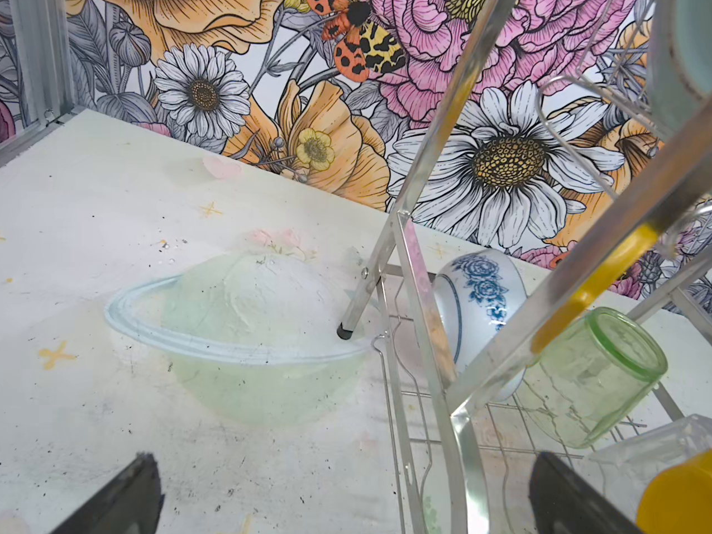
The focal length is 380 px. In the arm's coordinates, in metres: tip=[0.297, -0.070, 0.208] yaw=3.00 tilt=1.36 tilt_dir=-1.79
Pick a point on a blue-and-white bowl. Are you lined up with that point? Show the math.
Blue-and-white bowl: pixel (478, 285)
Going straight down, the gripper lands: below the image
Offset right in the image: about 0.124 m
Offset up in the image: about 0.163 m
Image right, in the arm's axes = (cos(yaw), sin(yaw)) = (cos(3.00), sin(3.00)) = (-0.990, 0.141)
Image up, in the arm's axes = (-sin(yaw), cos(yaw)) = (-0.141, -0.990)
Move = offset right * image right + offset up * image up = 0.124 * (-0.990, 0.141) + 0.163 * (-0.141, -0.990) = (-0.146, -0.144) m
Target = tip + move = (0.297, -0.070) + (-0.146, -0.144) = (0.151, -0.214) m
Distance to move = sqrt((-0.146)^2 + (-0.144)^2) = 0.205 m
Lined up (within 0.02 m)? 0.205 >= 0.02, so no
